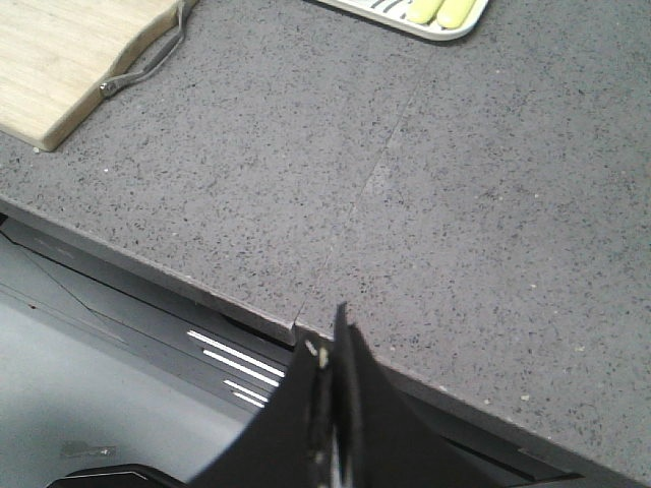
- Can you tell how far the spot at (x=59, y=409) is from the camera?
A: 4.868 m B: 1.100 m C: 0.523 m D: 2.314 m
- B
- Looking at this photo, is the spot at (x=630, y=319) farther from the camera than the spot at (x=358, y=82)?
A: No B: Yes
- A
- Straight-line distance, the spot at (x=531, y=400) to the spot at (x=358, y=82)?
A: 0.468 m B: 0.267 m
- B
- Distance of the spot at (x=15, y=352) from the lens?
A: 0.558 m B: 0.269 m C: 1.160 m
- C
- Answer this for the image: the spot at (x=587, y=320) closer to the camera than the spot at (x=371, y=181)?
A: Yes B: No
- A
